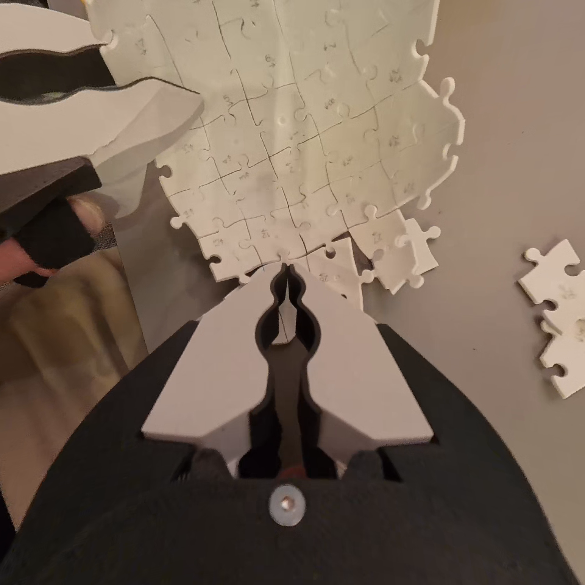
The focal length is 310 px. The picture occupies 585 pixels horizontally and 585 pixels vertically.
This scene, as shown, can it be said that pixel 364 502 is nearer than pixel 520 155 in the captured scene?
Yes

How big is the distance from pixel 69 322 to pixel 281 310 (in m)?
0.132

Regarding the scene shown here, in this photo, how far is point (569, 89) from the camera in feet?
0.504

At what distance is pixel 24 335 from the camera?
179 millimetres

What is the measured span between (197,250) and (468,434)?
0.488 feet

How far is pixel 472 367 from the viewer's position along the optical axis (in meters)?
0.132

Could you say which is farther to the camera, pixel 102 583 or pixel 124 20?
pixel 124 20

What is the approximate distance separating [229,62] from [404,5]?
0.064 meters

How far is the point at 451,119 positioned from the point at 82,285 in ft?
0.695

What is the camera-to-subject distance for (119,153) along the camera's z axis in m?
0.105

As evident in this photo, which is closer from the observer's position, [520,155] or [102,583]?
[102,583]

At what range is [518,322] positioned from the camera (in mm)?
133

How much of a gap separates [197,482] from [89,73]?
143 mm

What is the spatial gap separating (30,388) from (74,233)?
0.110m

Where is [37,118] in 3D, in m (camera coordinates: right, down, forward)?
(-0.081, -0.055, 0.095)

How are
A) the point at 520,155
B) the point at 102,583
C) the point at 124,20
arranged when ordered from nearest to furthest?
1. the point at 102,583
2. the point at 124,20
3. the point at 520,155

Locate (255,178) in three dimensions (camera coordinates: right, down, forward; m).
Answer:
(-0.018, -0.054, 0.147)

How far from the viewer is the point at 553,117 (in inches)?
5.98

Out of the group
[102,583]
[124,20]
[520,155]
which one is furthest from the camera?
[520,155]

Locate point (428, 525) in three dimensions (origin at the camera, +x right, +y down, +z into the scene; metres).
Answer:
(0.021, 0.036, 0.047)

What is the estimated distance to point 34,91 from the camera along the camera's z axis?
0.364 ft

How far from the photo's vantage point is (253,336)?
89 mm

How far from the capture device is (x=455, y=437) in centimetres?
6.5
